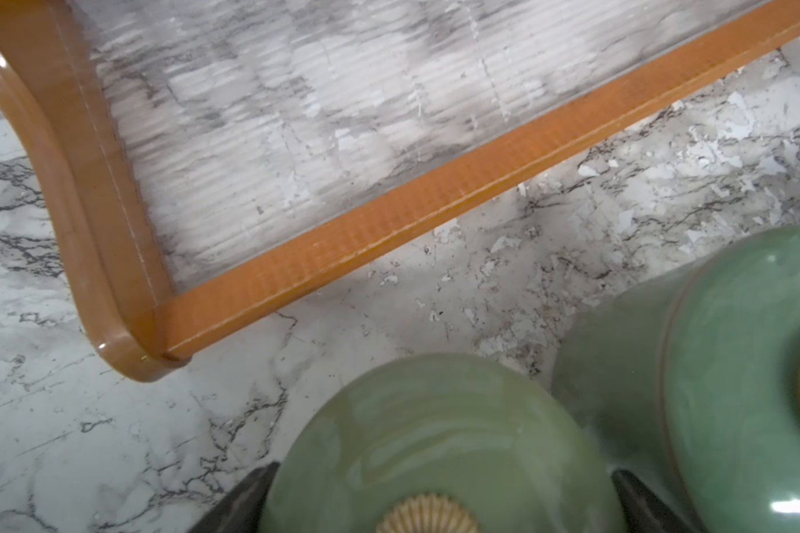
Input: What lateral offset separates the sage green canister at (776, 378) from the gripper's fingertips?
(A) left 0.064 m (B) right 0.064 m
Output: B
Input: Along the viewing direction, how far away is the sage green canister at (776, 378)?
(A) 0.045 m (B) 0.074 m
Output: B
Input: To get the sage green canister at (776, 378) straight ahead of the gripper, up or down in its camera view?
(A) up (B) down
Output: A
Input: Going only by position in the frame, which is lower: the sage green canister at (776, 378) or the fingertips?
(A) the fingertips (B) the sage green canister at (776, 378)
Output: A
